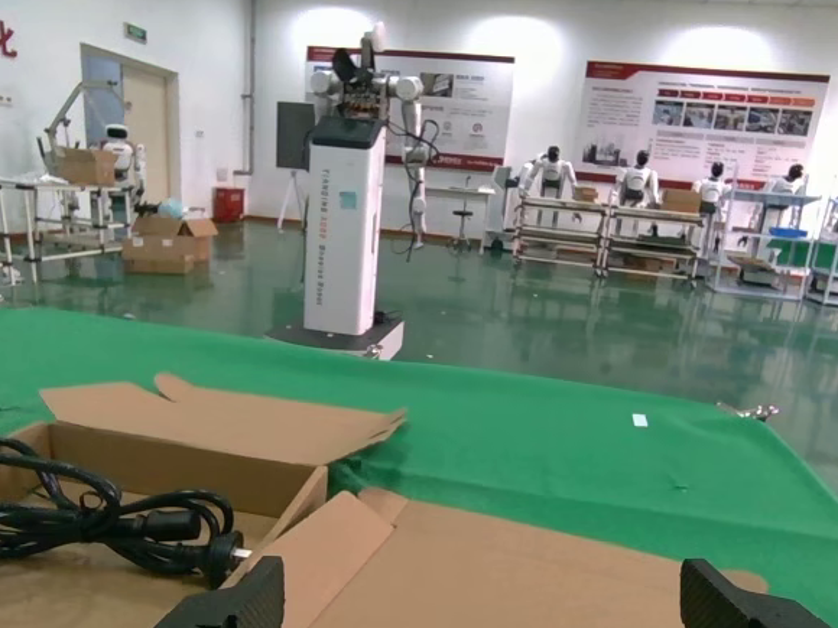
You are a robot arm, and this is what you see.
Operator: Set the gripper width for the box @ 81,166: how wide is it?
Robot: 11.3in
